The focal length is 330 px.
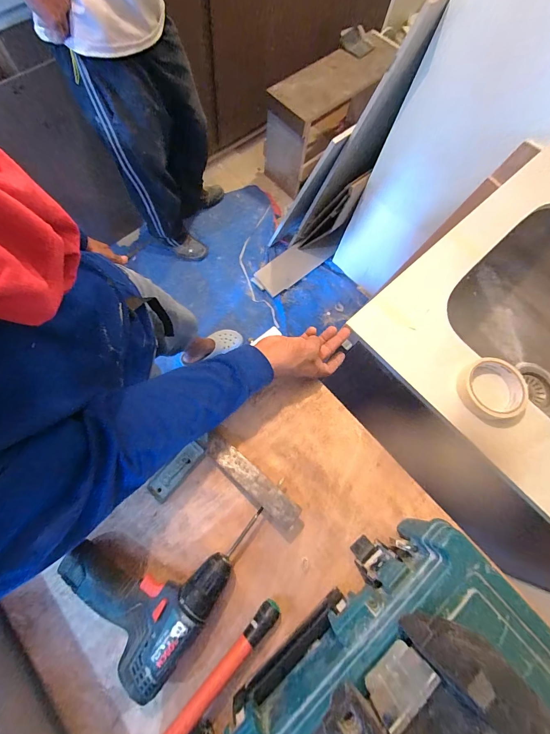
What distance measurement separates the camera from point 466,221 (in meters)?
0.65

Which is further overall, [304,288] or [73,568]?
[304,288]

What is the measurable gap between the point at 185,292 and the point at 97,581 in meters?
1.25

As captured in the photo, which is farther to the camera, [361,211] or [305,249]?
[305,249]

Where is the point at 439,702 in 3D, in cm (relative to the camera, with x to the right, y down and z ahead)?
(12.4, 25.7, 27.6)

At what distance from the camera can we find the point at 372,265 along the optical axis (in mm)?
1479

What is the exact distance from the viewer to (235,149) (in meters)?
1.66

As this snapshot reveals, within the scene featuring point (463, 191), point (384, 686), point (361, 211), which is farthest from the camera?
point (361, 211)

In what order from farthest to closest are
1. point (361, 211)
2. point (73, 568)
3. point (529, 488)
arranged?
point (361, 211) > point (529, 488) > point (73, 568)

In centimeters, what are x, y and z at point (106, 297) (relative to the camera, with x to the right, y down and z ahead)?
(-24.1, -10.1, 43.5)

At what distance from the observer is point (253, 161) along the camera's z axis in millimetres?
1653

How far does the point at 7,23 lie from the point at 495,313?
4.827ft

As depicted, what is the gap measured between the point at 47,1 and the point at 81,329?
734 mm

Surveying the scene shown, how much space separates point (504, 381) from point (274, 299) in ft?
3.54

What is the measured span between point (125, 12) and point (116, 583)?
3.627 feet

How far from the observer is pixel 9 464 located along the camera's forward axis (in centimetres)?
24.0

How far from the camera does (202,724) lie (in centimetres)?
40.3

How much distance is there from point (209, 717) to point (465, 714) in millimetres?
313

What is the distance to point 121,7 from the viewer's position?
0.66m

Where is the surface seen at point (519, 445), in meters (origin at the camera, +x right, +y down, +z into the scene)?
(0.372, 0.116, 0.543)

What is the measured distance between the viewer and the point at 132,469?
362 mm

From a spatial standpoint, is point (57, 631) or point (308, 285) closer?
point (57, 631)

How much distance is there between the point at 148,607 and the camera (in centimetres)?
39.2
